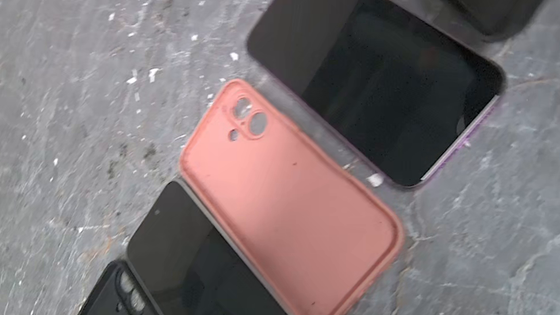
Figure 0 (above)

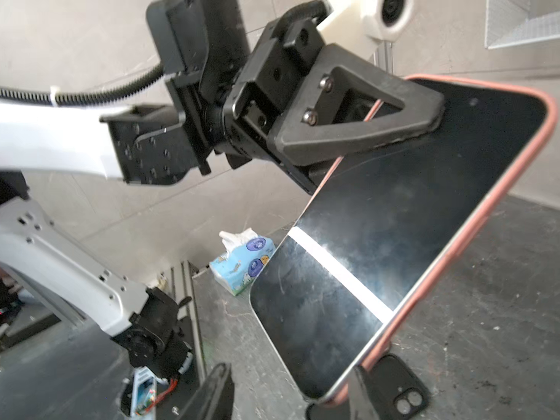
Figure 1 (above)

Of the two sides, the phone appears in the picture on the right.
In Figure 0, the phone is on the right.
